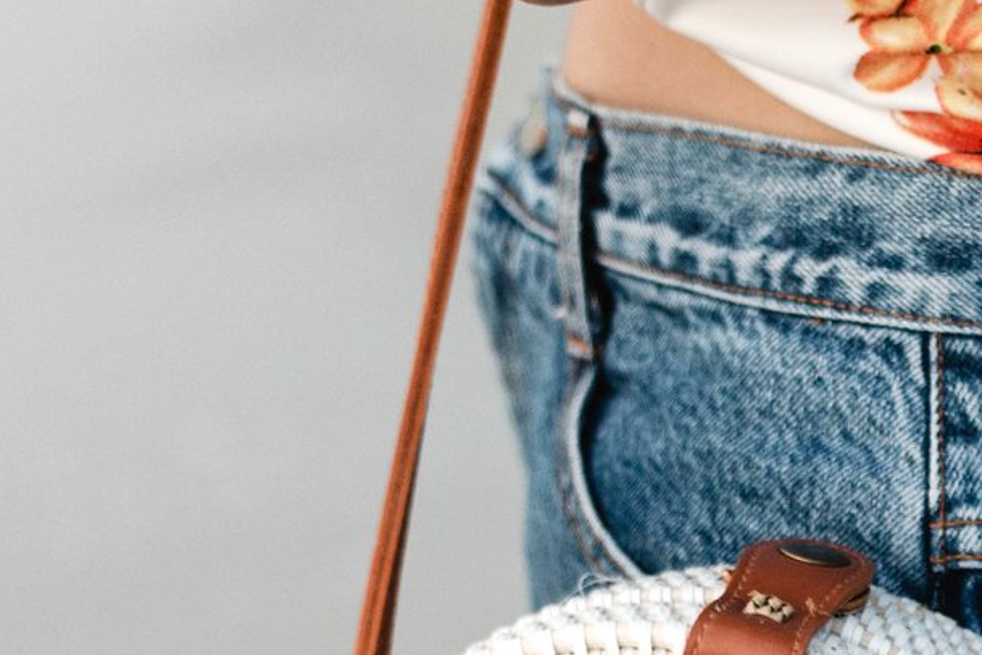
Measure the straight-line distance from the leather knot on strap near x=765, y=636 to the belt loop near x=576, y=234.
14 centimetres
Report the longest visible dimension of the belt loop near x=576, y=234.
6 centimetres
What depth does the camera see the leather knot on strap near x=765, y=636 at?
71 centimetres
